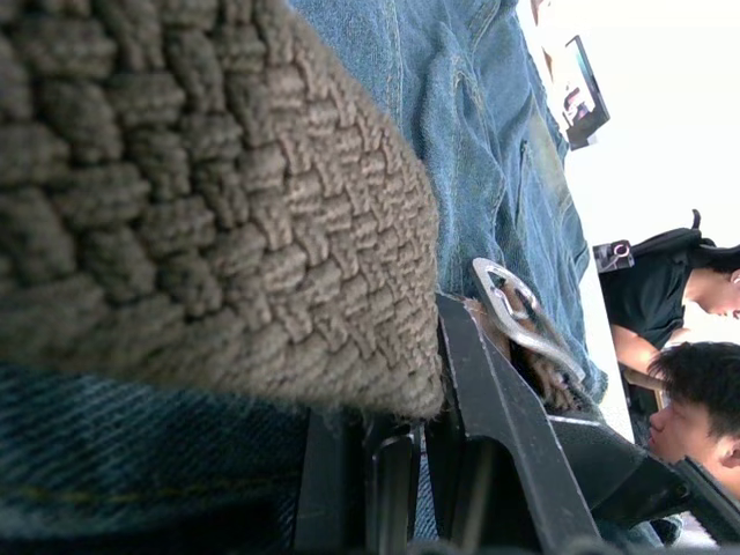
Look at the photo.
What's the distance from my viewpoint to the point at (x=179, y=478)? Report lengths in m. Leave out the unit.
0.068
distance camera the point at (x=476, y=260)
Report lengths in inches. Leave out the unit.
6.3
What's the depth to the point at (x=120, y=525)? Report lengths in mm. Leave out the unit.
65
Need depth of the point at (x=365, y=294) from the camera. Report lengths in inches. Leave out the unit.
2.2
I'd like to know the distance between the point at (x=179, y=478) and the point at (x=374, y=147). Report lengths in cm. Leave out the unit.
5.7
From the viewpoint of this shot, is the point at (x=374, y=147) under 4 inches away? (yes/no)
Yes.
